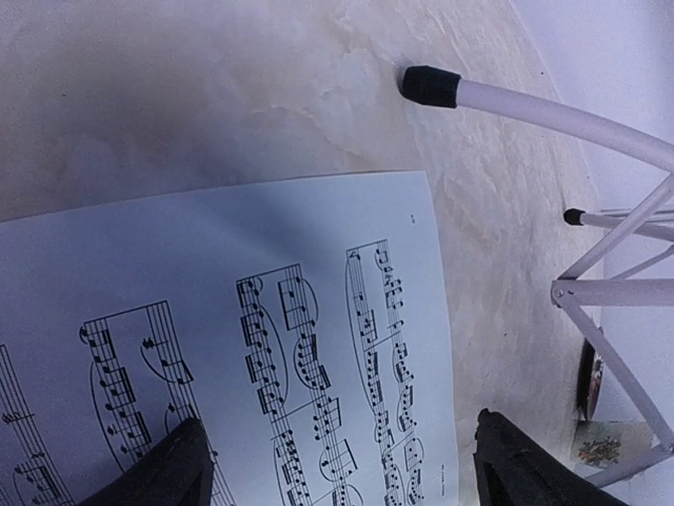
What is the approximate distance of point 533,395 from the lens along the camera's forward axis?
0.973 ft

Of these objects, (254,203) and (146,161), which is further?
(254,203)

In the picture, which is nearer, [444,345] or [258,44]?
[258,44]

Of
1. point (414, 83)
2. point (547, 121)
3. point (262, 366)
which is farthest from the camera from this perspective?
point (414, 83)

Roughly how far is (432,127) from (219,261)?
136 millimetres

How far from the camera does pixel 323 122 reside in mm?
134

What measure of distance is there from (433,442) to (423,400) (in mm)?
30

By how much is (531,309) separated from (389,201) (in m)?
0.20

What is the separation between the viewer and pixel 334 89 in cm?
13.9

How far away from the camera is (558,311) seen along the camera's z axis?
1.152 feet

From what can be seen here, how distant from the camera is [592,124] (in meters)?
0.12

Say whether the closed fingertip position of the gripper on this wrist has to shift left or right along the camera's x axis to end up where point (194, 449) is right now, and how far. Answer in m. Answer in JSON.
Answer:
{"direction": "left", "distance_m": 0.040}

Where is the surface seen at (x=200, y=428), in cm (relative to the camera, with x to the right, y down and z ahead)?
(-3.8, 4.9, 9.2)

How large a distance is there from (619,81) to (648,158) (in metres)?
0.44

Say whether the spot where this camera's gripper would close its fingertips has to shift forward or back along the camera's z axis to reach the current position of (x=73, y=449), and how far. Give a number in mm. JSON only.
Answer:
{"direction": "back", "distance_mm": 24}

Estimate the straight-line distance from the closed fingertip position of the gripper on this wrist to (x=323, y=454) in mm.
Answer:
43

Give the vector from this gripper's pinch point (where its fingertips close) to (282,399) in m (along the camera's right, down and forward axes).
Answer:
(-0.020, -0.002, 0.023)

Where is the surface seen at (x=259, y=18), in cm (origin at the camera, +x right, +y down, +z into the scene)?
(-2.9, -8.6, 11.5)

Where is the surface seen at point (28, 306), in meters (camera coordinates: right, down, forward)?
(-0.075, 0.013, 0.068)

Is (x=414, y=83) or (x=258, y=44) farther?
(x=414, y=83)

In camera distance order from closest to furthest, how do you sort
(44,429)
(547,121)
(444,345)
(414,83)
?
(44,429), (547,121), (414,83), (444,345)

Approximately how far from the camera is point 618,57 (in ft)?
1.17

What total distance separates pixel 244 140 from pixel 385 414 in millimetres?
124

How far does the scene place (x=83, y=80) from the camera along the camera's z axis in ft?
0.25

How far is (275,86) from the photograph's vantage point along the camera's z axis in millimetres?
120

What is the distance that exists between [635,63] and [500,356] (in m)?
0.46

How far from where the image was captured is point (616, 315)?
0.62 m
